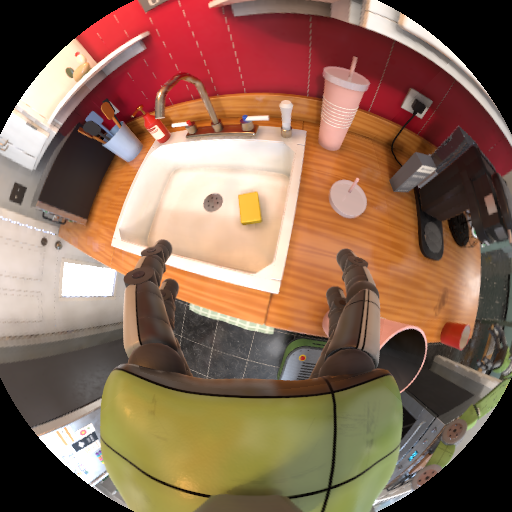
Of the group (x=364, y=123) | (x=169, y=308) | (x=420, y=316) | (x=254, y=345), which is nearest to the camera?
(x=169, y=308)

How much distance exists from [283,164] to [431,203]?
494 mm

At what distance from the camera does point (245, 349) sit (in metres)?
1.224

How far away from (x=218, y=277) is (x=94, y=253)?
60.1 centimetres

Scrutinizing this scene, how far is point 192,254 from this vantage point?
1.921 ft

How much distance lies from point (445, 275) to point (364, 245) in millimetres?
359

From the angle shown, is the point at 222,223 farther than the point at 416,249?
Yes

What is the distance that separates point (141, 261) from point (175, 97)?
2.315ft

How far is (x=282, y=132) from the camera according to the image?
406mm

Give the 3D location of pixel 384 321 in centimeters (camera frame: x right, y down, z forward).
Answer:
(15.8, 8.1, 15.8)

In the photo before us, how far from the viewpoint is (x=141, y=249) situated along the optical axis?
1.429 ft

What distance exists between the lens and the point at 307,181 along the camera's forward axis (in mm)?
402

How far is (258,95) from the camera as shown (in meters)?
0.365

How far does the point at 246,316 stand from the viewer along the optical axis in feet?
1.233

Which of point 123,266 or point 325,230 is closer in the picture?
point 325,230

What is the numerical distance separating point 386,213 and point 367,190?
0.082 m

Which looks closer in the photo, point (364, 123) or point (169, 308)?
point (169, 308)

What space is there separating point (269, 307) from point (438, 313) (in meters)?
0.548

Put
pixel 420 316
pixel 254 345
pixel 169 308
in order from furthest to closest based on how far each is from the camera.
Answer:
pixel 254 345
pixel 420 316
pixel 169 308

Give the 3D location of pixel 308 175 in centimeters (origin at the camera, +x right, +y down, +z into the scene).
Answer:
(13.9, -21.4, 40.5)

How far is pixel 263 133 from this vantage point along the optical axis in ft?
1.433

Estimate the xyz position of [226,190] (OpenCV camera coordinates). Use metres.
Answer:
(-0.111, -0.246, 0.604)

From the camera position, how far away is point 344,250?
12.2 cm
